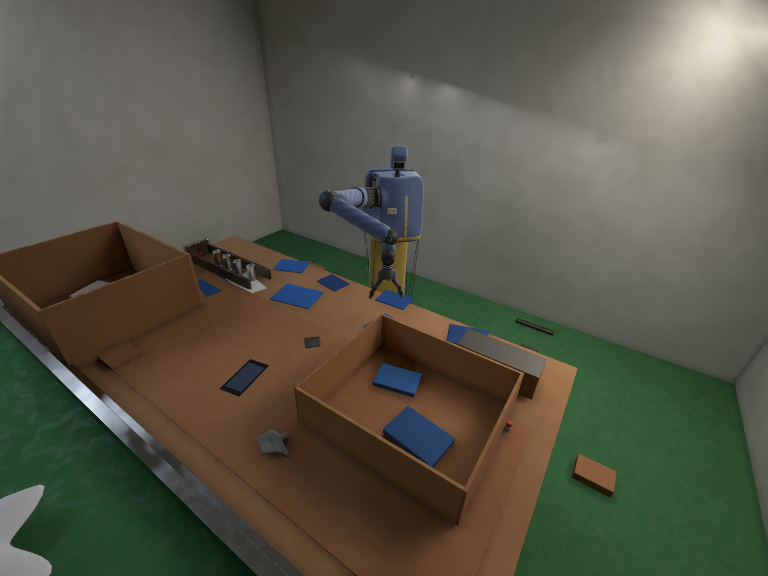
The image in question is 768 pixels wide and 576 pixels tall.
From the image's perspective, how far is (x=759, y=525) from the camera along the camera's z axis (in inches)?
81.90

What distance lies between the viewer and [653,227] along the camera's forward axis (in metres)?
2.87

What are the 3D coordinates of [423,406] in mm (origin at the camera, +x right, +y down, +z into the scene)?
(187, 562, 1759)

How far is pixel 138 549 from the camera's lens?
1043 millimetres

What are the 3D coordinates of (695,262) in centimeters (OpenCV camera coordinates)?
(236.5, -19.4, 281.5)

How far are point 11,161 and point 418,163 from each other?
3.33m

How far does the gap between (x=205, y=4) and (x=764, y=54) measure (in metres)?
4.45

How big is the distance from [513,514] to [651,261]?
254.5 centimetres

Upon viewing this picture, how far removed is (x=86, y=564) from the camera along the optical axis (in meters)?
1.01

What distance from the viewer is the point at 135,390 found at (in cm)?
179.0

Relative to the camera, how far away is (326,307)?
244.2cm

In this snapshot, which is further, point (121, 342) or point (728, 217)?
point (728, 217)

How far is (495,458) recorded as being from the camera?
1.54m

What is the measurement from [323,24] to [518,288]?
3264mm

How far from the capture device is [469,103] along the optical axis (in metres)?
3.23

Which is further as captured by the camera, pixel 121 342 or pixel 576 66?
pixel 576 66

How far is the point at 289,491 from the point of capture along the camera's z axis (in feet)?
4.58

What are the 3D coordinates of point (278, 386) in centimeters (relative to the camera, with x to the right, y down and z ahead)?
(-52.3, 48.8, 183.7)

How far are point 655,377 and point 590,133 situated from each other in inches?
80.24

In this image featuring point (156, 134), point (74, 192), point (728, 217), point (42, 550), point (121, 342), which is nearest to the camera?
point (42, 550)

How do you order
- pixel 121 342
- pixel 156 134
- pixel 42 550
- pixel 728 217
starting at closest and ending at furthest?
pixel 42 550 < pixel 121 342 < pixel 728 217 < pixel 156 134

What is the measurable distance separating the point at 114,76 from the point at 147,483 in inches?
138.37

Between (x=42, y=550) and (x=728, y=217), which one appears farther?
(x=728, y=217)
